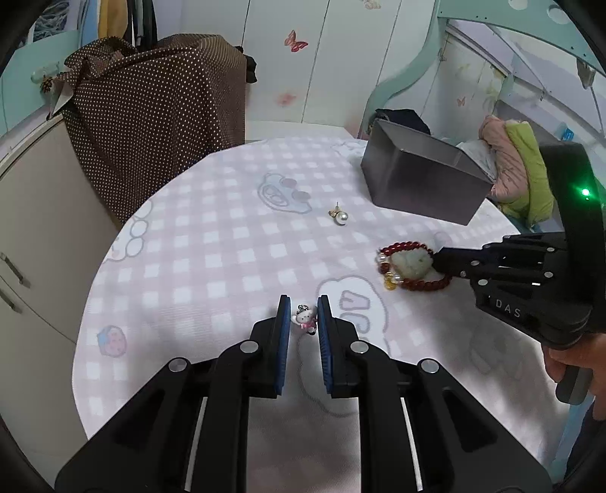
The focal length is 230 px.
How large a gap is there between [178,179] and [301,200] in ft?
0.439

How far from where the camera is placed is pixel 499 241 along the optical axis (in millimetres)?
241

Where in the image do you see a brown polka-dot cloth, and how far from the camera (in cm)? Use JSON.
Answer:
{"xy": [159, 110], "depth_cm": 41.7}

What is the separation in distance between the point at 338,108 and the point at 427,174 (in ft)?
4.113

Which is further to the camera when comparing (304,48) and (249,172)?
(304,48)

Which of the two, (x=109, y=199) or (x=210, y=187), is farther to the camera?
(x=109, y=199)

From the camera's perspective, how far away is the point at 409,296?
6.39 inches

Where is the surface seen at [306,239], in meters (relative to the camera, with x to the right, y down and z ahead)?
(0.003, -0.004, 0.186)

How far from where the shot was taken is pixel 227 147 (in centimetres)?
59.4

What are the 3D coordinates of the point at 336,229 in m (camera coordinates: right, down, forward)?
(0.029, -0.012, 0.199)

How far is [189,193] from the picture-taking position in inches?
7.99

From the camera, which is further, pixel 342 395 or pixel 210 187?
pixel 210 187

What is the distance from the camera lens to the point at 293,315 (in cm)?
13.3

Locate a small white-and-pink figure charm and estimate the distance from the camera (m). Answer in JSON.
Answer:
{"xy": [305, 317], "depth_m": 0.130}

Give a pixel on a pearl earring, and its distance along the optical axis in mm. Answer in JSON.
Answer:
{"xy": [340, 216], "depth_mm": 202}

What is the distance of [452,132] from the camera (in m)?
1.353

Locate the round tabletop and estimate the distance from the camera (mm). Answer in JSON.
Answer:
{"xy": [212, 266], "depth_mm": 155}

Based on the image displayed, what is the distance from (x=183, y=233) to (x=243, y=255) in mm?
56

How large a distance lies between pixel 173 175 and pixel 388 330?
0.616m

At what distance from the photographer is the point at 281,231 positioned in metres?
0.188

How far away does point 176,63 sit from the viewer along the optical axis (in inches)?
13.54
